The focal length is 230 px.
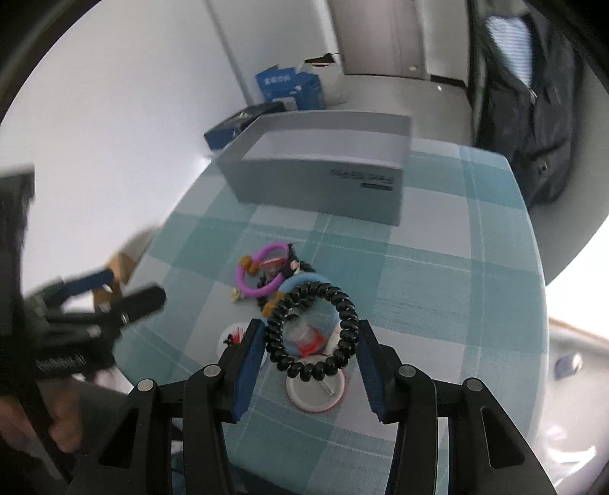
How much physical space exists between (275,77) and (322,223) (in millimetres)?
1277

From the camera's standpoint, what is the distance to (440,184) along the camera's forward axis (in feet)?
0.69

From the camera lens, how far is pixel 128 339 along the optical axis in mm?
195

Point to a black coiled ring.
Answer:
(348, 308)

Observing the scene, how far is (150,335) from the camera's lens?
192 millimetres

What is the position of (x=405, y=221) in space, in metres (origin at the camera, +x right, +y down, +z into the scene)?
(0.085, -0.038, 0.196)

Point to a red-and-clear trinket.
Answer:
(305, 339)

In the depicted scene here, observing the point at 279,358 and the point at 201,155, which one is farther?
the point at 201,155

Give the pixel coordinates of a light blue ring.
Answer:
(305, 280)

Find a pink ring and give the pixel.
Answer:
[241,283]

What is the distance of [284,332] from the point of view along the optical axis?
0.15 m

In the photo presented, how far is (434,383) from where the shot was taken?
71 mm

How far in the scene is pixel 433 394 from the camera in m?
0.06

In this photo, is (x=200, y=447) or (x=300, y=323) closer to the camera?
(x=200, y=447)

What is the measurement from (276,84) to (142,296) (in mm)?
1378

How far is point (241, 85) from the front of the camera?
0.98m

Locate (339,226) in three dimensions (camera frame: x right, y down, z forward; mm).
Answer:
(26, -34, 209)

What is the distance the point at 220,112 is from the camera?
3.106 ft

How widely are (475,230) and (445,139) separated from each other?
1095 millimetres

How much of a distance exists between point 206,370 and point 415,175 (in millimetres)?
251

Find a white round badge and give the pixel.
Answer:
[316,392]

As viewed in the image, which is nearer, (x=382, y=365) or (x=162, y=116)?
(x=382, y=365)
